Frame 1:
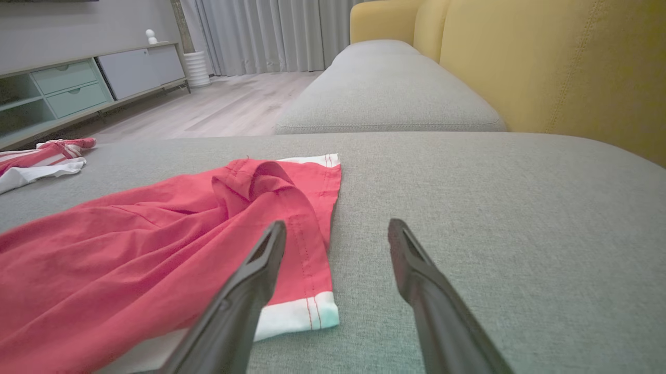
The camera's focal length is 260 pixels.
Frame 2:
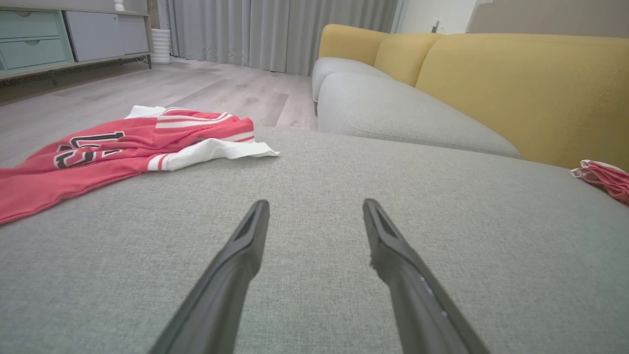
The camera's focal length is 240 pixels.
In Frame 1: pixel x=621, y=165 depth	29.4 centimeters
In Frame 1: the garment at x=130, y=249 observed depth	17.6 centimeters
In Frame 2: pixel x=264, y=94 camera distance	221.7 centimeters
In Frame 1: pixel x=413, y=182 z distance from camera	26.5 centimeters
